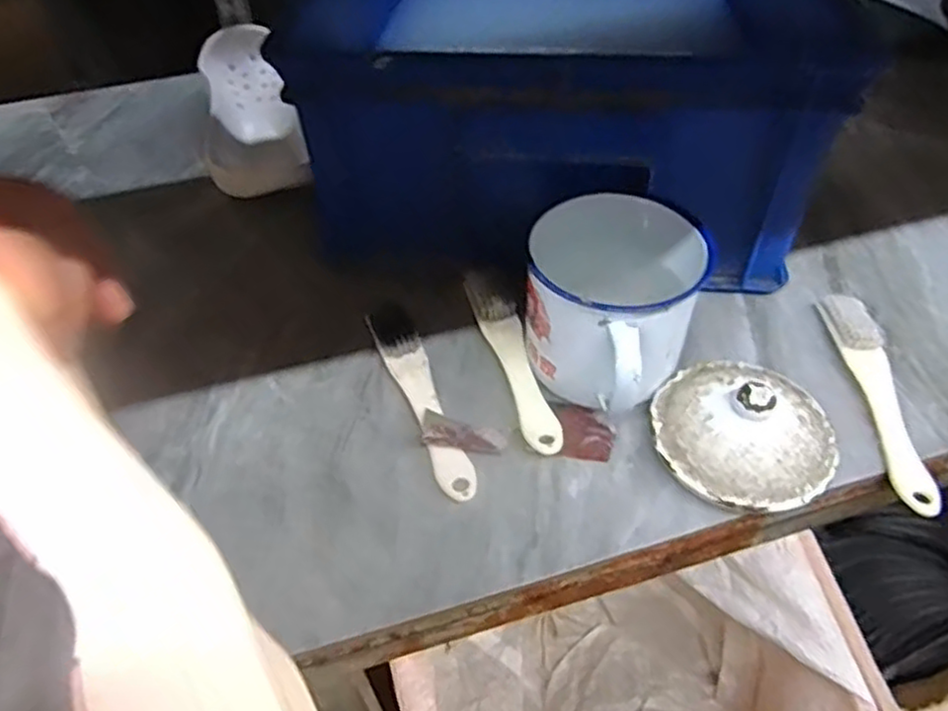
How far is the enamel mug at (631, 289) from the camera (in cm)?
42.0
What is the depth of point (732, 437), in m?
0.38
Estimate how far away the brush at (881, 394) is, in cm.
42.5
